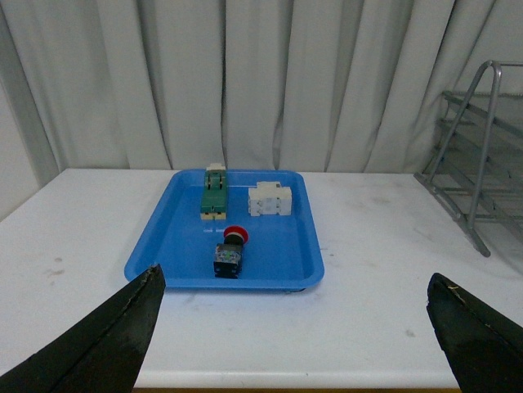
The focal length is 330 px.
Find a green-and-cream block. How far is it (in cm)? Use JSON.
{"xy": [214, 197], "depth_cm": 60.0}
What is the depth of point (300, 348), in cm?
37.2
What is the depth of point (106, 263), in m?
0.479
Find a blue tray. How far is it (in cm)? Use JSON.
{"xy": [167, 237], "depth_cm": 53.6}
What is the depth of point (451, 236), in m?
0.564
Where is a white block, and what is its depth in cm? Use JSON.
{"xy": [270, 201], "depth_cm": 59.1}
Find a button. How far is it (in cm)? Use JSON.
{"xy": [230, 253], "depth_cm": 46.0}
